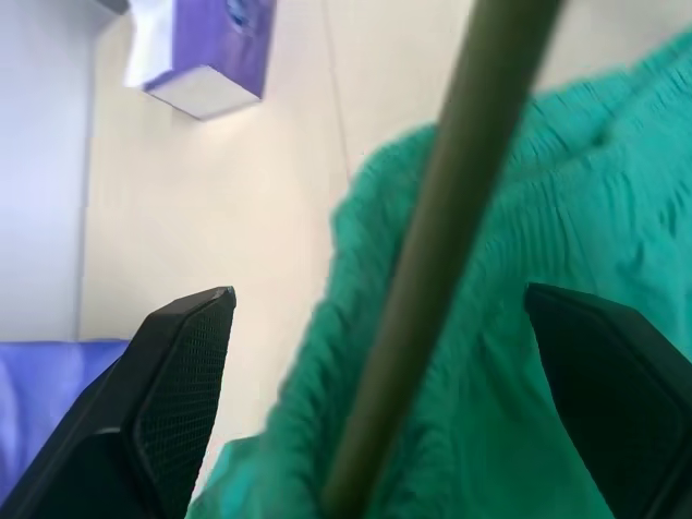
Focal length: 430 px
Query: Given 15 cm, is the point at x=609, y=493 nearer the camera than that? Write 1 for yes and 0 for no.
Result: 1
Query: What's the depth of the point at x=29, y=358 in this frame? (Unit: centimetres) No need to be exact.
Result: roughly 31 cm
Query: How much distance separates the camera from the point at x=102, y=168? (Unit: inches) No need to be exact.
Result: roughly 21 in
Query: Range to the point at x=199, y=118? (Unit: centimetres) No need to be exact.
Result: roughly 42 cm
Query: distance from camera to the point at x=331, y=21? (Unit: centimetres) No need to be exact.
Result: roughly 34 cm
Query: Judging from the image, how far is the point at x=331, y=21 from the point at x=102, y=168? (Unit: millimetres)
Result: roughly 372 mm
